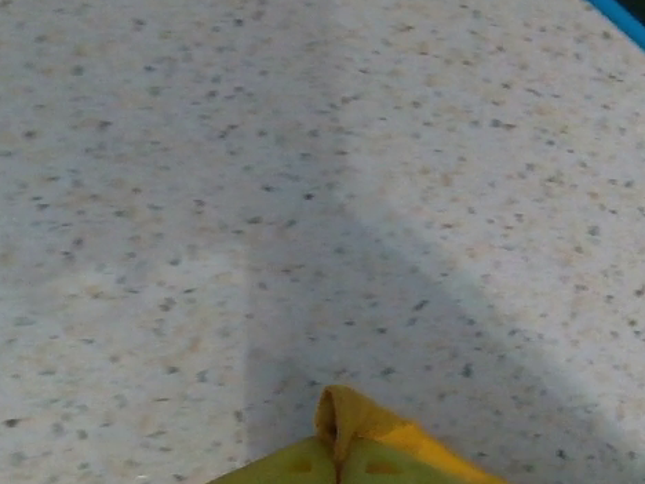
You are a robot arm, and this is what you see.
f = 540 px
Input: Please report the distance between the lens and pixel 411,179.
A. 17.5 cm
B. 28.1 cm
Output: A. 17.5 cm
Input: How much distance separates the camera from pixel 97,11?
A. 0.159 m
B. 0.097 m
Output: A. 0.159 m
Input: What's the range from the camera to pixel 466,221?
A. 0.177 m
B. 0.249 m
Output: A. 0.177 m
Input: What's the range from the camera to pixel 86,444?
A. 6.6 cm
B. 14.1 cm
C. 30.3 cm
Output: B. 14.1 cm
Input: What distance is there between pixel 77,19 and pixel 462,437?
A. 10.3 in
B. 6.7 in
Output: B. 6.7 in
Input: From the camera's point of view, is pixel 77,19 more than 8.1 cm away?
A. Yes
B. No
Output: A. Yes
